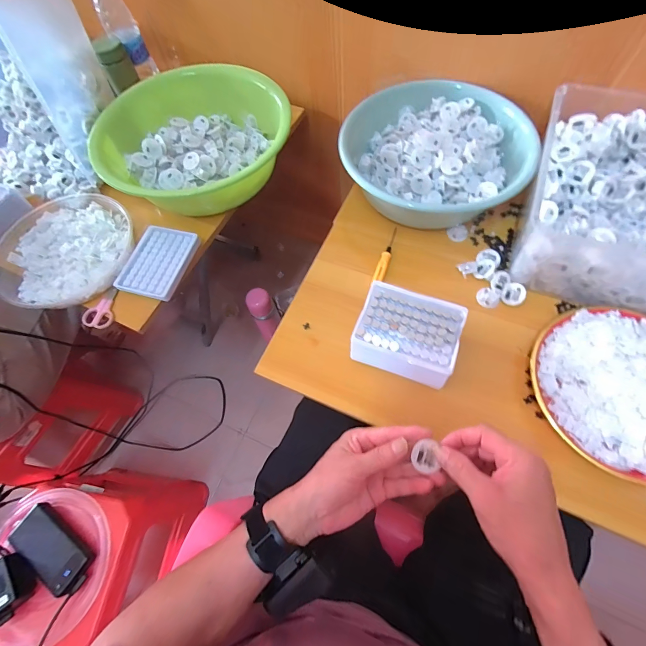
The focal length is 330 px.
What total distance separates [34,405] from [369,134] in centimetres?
81.9

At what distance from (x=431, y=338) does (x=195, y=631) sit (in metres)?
0.377

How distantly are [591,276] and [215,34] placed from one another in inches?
31.12

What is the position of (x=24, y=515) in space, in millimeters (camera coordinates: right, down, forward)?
(-521, 336, 574)

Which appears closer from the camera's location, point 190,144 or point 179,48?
point 190,144

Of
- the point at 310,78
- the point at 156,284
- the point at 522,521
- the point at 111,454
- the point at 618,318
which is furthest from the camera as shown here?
the point at 111,454

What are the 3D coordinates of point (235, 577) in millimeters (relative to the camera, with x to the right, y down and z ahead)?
(-84, 243, 315)

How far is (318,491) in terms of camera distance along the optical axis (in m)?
0.330

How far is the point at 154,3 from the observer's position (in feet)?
2.021

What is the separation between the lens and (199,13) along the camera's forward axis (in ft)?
2.056

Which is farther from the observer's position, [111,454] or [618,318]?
[111,454]

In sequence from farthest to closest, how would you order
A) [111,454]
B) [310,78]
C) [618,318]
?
1. [111,454]
2. [310,78]
3. [618,318]

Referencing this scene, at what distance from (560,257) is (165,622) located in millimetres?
594

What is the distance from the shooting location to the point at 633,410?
1.298 ft

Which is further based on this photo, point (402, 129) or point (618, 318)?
point (402, 129)

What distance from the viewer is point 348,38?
1.831ft

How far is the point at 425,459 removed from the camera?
0.333 m

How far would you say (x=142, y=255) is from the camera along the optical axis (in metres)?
0.545

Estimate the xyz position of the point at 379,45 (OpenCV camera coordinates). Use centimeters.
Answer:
(9.6, -47.4, 56.3)

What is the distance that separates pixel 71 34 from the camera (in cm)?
47.7

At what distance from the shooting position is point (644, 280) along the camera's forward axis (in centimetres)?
39.5

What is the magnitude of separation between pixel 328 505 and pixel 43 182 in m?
0.721

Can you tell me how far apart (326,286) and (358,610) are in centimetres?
42.4
